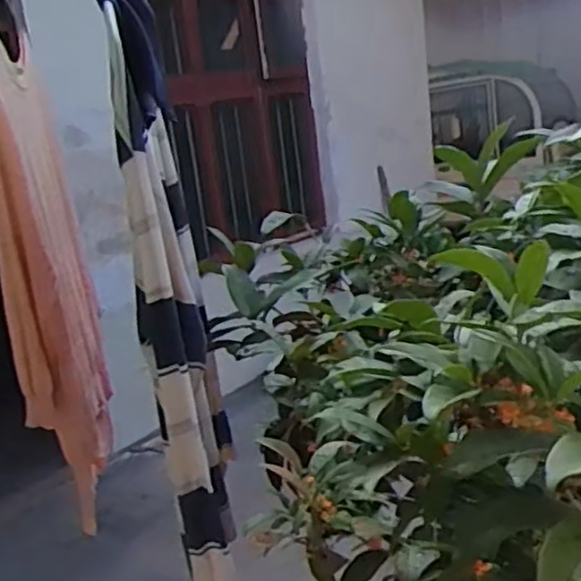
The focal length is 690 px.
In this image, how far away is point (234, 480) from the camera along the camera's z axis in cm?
107.6

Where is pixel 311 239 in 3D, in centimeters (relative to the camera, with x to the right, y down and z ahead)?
(3.4, -8.1, 110.3)

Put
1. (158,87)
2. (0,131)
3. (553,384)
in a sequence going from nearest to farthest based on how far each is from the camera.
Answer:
(553,384)
(158,87)
(0,131)

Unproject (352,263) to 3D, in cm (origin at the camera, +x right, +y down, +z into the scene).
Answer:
(9.7, -4.2, 109.5)

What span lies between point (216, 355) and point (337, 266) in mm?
238

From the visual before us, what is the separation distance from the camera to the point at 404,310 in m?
0.518

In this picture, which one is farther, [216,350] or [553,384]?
[216,350]

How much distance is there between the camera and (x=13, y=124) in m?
0.822

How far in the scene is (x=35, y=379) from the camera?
2.837 feet

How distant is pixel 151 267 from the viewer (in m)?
0.599

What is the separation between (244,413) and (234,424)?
2.3cm

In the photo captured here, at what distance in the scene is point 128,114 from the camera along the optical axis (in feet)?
1.908

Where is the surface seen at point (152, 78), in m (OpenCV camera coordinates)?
(-0.133, -0.204, 0.668)

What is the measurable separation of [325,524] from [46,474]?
88.36 inches

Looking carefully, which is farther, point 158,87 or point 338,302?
point 338,302

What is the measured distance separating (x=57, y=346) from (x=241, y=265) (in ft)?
0.875

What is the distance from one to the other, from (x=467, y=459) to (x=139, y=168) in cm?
35.4

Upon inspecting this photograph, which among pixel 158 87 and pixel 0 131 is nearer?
pixel 158 87

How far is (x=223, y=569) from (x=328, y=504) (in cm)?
14.3

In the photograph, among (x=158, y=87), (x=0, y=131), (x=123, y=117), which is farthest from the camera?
(x=0, y=131)

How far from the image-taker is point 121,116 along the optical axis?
0.575 meters

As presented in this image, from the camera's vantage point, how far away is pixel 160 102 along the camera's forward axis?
0.685m

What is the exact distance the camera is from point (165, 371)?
62.6 centimetres
